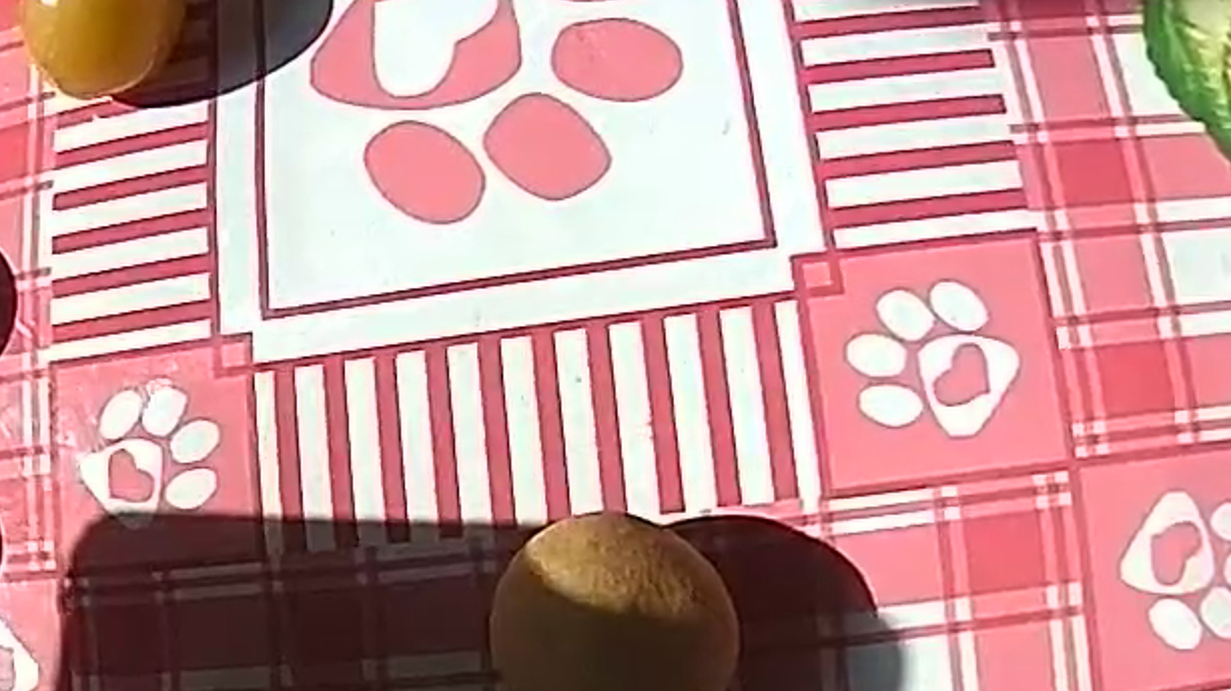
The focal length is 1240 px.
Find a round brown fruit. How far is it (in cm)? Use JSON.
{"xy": [606, 617], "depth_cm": 12.5}
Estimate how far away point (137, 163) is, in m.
0.161
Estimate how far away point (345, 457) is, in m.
0.151
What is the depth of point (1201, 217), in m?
0.137
